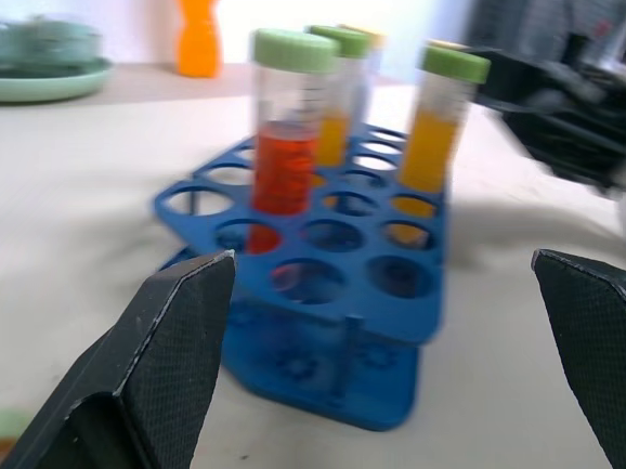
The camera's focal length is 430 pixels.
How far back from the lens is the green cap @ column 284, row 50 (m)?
Looks like 0.158 meters.
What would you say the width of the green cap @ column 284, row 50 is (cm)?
1.5 centimeters
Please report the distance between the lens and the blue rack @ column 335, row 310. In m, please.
Roughly 0.145 meters from the viewpoint.
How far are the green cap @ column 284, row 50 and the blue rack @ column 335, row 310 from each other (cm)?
My estimate is 9.7 centimeters.
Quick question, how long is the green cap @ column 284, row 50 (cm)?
I make the green cap @ column 284, row 50 about 3.2 centimeters.
